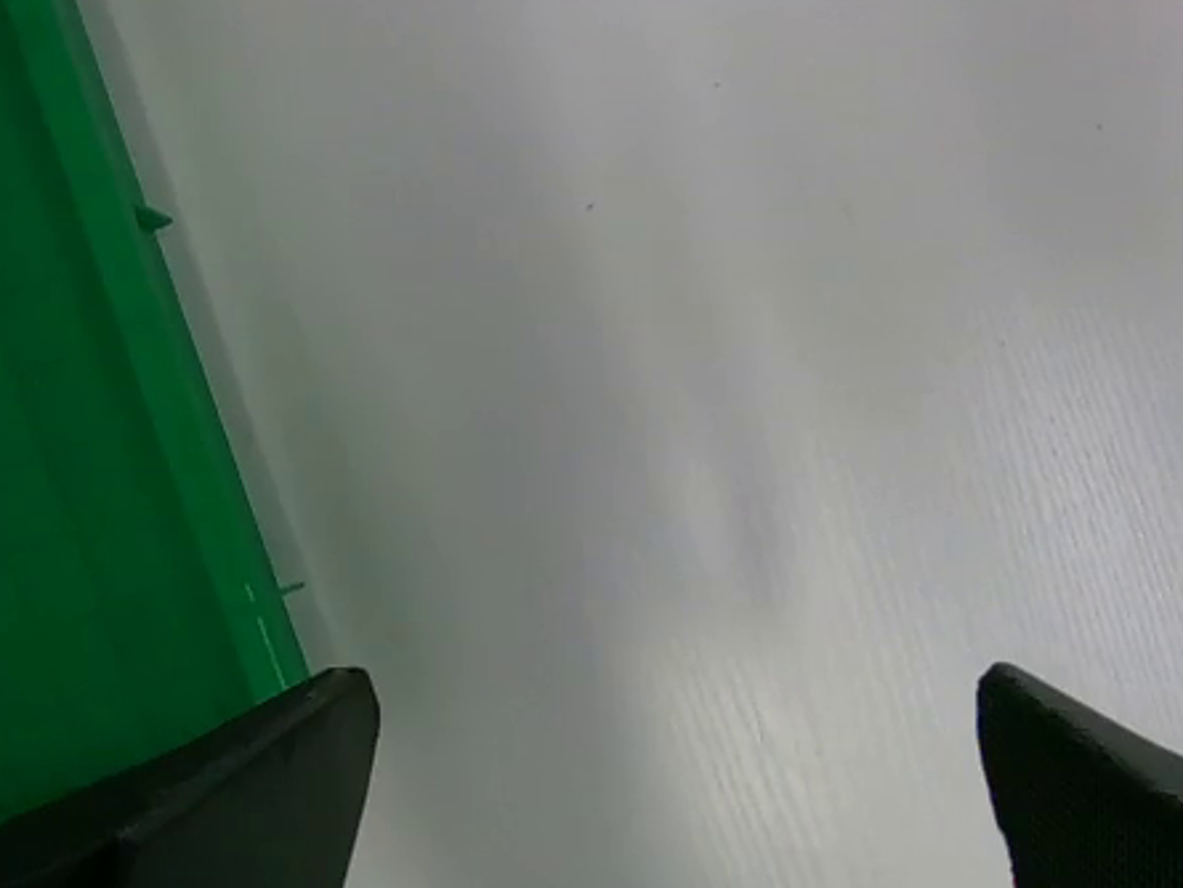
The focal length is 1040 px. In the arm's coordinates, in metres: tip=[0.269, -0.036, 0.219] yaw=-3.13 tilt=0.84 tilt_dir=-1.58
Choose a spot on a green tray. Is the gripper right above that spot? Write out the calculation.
Green tray: at (41, 596)
Where the gripper would land: (655, 598)
Gap right in the image ≈ -0.205 m
Gap up in the image ≈ 0.001 m
Image right, in the arm's axes = (cos(yaw), sin(yaw)) = (cos(-3.13), sin(-3.13)) = (-1.000, -0.012)
Image up, in the arm's axes = (-sin(yaw), cos(yaw)) = (0.012, -1.000)
Move = gap right × image right + gap up × image up = -0.205 × (-1.000, -0.012) + 0.001 × (0.012, -1.000) = (0.205, 0.001) m
New position = tip + move = (0.269, -0.036) + (0.205, 0.001) = (0.474, -0.035) m
Distance to move = √(0.205² + 0.001²) = 0.205 m
Lined up (within 0.02 m)? 0.205 ≥ 0.02, so no
